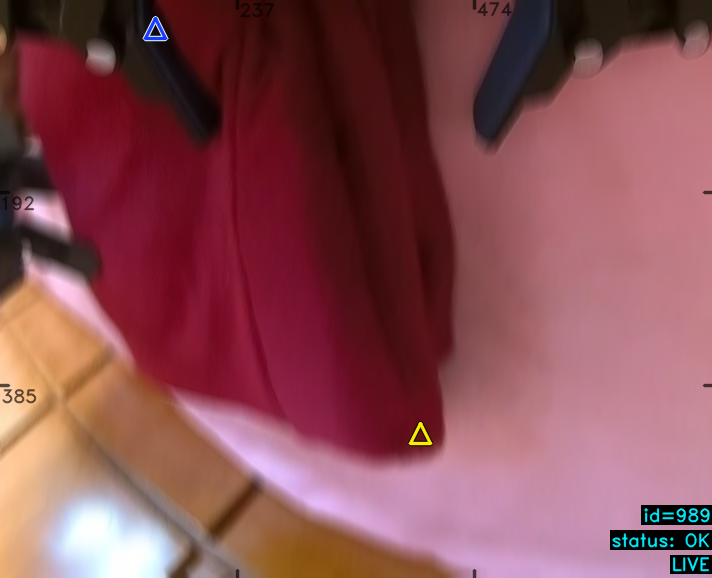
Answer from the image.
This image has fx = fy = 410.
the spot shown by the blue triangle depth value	6.4 centimeters
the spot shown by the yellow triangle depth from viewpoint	14.8 centimeters
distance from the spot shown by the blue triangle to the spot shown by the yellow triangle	15.0 centimeters
